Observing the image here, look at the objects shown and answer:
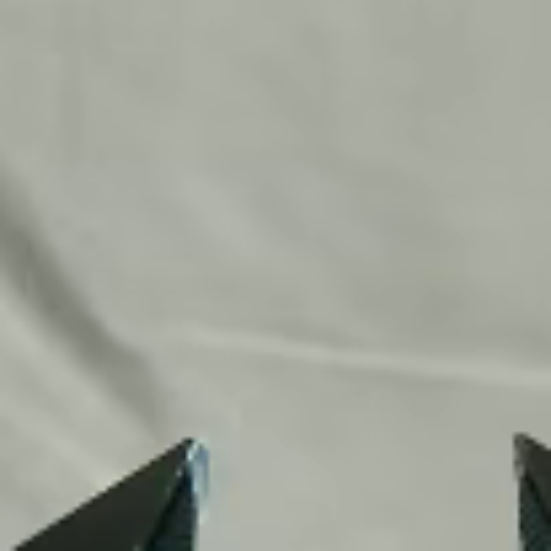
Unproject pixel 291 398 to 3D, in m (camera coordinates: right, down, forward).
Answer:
(0.005, 0.035, 0.343)

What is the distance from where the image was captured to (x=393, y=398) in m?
0.330

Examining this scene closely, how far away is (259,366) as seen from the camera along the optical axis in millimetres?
345

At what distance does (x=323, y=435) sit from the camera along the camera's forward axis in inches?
13.41

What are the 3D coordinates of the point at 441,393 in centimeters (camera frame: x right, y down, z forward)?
(4.4, 3.1, 32.3)

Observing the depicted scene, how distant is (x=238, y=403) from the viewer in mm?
350

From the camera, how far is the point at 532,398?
12.29 inches

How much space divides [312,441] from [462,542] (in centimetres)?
4.9

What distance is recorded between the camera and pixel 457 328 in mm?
318

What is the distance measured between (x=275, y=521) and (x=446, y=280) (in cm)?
8.9

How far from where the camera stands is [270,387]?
34.5 cm

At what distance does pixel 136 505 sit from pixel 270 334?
0.202 m

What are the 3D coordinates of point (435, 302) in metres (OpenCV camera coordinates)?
(0.042, 0.007, 0.319)

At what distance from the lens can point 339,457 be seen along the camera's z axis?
34.0 cm

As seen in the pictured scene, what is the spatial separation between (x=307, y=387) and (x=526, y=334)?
6.5 centimetres

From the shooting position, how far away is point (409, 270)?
32.1cm
